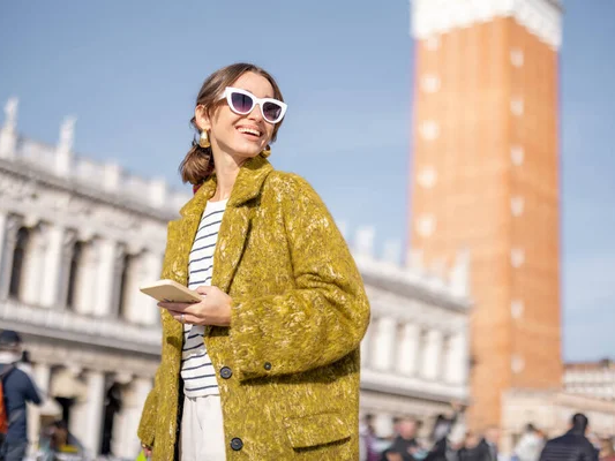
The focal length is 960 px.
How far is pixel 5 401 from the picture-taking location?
582 centimetres

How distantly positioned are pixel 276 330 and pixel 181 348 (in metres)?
0.42

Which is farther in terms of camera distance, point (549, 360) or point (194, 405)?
point (549, 360)

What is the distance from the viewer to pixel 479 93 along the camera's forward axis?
42553 mm

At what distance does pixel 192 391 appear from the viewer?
271 centimetres

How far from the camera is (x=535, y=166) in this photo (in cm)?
4326

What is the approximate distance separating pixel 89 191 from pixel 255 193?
76.1ft

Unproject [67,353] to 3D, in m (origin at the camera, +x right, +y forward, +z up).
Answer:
(-6.04, 24.20, -3.09)

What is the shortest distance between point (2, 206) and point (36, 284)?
2174mm

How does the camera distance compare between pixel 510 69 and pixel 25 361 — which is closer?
pixel 25 361

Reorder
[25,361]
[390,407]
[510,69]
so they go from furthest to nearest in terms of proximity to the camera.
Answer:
[510,69], [390,407], [25,361]

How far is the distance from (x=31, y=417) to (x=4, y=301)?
2.88 metres

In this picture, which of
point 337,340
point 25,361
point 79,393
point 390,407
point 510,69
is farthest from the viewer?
point 510,69

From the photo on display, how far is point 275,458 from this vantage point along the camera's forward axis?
2.47 meters

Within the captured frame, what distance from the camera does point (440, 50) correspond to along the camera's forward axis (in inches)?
1725

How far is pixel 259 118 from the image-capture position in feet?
9.34

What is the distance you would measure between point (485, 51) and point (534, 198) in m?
6.94

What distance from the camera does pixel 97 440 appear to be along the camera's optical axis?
80.3ft

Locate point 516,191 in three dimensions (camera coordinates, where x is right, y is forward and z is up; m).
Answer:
(9.09, 41.80, 1.68)

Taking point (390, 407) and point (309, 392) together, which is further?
point (390, 407)

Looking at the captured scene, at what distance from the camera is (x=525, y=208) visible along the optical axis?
138 ft

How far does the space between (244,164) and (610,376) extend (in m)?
30.4

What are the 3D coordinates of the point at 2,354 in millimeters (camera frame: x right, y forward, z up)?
(-1904, 6018, -776)
